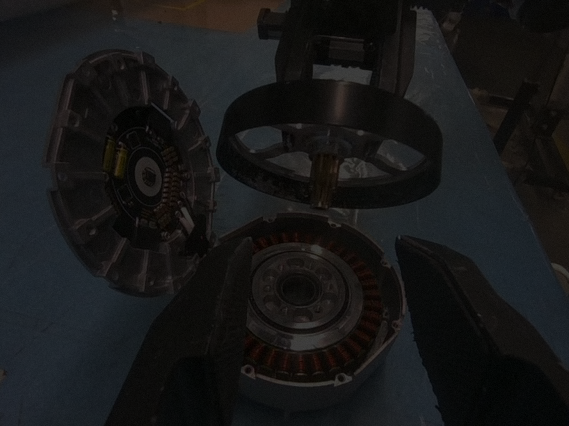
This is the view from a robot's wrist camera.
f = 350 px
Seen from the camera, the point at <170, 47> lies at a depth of 49.0 cm.
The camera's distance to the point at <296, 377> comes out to 13.1 cm.
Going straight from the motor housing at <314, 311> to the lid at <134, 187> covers 9.1 cm.
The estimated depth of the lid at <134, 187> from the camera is 13.1 cm.
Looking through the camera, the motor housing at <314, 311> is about 15.4 cm away.
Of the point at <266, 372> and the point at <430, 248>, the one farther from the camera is the point at <266, 372>.
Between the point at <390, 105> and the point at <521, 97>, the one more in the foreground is the point at <390, 105>.
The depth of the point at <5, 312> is 17.0 cm.
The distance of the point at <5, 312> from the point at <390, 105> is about 19.9 cm.
